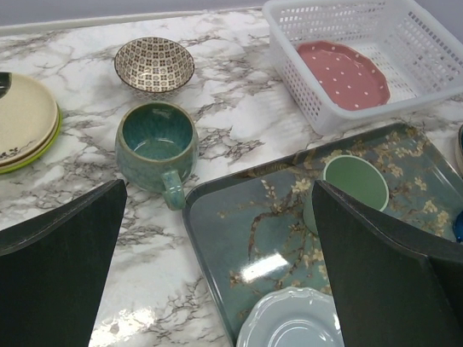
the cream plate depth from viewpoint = 442 mm.
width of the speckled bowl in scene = 102 mm.
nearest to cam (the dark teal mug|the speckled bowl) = The dark teal mug.
